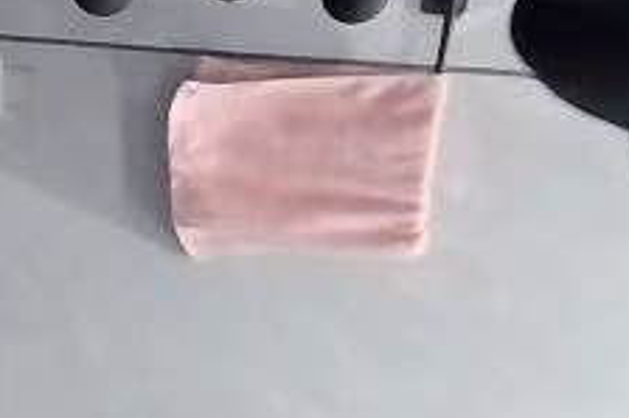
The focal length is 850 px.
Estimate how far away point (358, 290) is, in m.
1.219
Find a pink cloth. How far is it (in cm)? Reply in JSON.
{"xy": [304, 166], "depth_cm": 118.9}
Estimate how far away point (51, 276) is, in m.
1.277
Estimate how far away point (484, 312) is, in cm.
119.7
